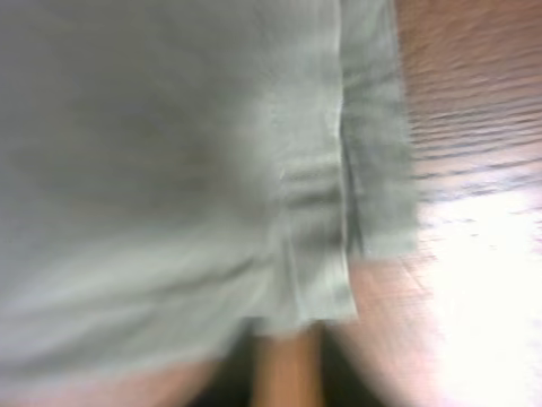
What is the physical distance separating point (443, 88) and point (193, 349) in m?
0.145

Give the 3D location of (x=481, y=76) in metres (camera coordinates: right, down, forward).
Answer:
(0.062, -0.037, 0.105)

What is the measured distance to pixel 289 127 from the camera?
116 mm

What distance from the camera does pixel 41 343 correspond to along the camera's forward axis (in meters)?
0.170

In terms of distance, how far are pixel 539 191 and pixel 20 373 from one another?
235 millimetres

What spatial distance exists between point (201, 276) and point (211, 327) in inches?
1.11

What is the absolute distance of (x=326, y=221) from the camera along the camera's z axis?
12.9cm

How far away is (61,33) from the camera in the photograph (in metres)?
0.109

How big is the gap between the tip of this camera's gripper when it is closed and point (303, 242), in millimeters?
44

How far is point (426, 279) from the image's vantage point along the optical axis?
0.454 ft

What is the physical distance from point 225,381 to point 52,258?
11.6cm

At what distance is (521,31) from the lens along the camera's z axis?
0.099 meters

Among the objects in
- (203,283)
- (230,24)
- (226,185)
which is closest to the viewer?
(230,24)

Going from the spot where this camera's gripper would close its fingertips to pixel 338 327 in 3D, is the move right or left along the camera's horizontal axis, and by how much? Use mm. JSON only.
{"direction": "right", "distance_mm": 25}

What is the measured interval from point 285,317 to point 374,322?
37 mm

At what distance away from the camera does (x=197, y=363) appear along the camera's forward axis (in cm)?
17.0

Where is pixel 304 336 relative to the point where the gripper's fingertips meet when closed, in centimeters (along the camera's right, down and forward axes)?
(1.0, 2.1, 5.9)

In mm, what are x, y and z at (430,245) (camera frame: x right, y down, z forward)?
(59, 15, 132)

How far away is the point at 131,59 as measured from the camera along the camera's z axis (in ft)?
0.364

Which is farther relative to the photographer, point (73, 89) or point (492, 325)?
point (492, 325)

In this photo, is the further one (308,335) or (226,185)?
(308,335)

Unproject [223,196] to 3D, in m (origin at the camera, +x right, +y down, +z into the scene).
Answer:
(-0.016, -0.003, 0.128)

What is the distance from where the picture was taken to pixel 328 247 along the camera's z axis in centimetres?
13.4

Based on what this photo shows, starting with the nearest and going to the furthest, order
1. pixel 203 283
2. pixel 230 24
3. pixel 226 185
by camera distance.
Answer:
pixel 230 24, pixel 226 185, pixel 203 283

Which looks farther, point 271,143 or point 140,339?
point 140,339

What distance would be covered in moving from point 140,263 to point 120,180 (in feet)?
0.116

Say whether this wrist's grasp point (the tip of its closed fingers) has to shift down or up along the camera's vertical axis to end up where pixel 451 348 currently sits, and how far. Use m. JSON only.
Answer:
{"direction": "down", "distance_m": 0.028}
